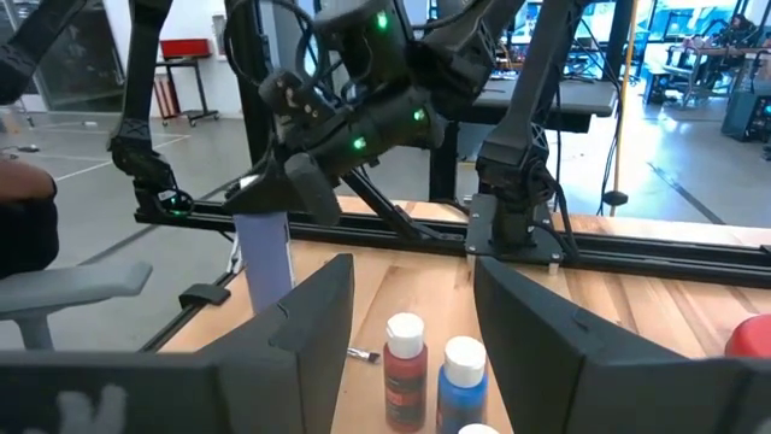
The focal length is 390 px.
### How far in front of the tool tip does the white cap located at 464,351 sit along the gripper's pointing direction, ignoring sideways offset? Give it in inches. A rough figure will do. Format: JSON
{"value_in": 5}

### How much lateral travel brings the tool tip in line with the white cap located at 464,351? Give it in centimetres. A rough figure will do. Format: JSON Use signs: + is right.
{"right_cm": 4}

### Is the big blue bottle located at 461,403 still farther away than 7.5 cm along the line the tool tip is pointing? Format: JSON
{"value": true}

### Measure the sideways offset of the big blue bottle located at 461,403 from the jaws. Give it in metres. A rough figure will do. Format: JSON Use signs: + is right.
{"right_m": 0.04}

